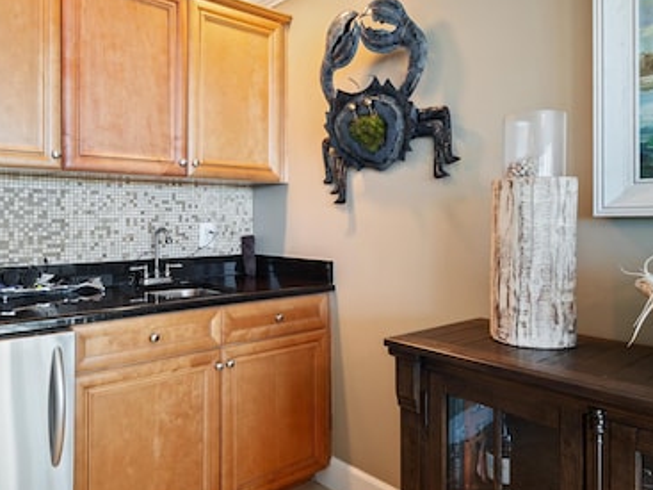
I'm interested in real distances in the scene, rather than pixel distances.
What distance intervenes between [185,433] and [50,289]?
83 cm

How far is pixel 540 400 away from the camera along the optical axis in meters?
1.19

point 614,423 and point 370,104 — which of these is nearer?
point 614,423

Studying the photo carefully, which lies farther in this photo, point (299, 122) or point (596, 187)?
point (299, 122)

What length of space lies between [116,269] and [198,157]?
66 cm

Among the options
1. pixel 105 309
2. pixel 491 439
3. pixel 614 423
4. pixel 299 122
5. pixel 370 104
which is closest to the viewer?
pixel 614 423

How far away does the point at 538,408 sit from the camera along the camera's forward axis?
1.19 metres

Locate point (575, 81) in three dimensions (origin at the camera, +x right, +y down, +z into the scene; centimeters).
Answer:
(76, -51, 163)

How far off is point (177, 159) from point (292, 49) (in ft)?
2.89

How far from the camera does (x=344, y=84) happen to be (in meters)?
2.33

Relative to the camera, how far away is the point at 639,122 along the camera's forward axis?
1.46m

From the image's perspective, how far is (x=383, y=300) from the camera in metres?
2.27

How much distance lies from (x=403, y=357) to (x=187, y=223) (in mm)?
1610

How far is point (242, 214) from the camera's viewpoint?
2.94 m

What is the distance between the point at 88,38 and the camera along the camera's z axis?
194 centimetres

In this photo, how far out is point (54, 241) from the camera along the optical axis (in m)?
2.22

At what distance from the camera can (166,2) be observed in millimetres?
2160

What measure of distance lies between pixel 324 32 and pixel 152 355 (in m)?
1.65

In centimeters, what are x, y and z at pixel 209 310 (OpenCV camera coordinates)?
(-46, 25, 204)

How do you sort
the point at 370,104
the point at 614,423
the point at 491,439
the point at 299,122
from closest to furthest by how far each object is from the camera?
the point at 614,423, the point at 491,439, the point at 370,104, the point at 299,122

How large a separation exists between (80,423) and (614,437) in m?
1.52

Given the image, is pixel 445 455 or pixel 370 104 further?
pixel 370 104

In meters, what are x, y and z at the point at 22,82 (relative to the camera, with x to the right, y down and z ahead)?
(-1.11, -0.59, 1.80)
